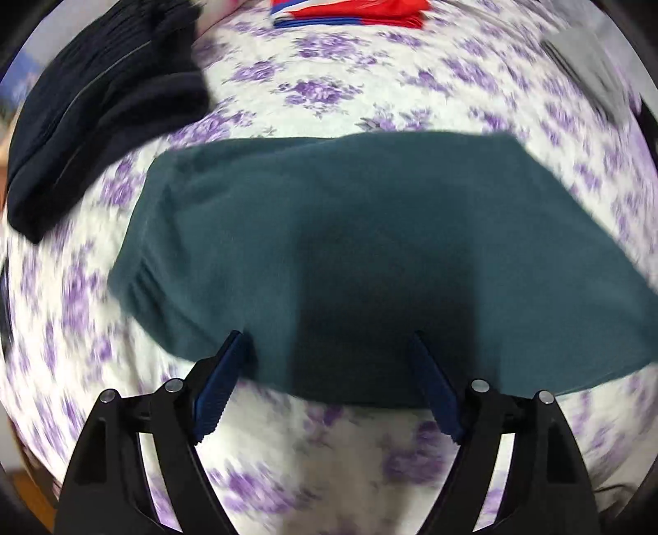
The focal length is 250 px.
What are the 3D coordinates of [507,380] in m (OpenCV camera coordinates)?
(0.104, 0.063, 0.108)

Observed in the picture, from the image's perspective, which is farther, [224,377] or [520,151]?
[520,151]

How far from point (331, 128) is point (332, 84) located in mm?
59

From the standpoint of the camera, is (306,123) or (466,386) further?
(306,123)

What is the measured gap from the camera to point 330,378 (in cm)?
11.4

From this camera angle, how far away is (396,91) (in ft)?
0.55

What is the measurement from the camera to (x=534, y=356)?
0.11 metres

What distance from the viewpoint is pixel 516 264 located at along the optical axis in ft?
0.41

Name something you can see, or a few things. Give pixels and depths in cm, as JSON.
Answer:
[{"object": "bed", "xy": [329, 95], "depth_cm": 16.9}]

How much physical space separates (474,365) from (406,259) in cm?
7.0

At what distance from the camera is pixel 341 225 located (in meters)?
0.13

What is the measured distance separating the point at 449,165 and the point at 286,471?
0.21 meters

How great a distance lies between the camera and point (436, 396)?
78 mm

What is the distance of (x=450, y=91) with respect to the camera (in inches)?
6.69

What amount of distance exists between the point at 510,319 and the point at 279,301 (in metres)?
0.13

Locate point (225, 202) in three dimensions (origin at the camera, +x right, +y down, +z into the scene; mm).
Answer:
(-56, -37, 128)

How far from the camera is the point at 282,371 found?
11.6cm

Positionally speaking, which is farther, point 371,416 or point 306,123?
point 306,123
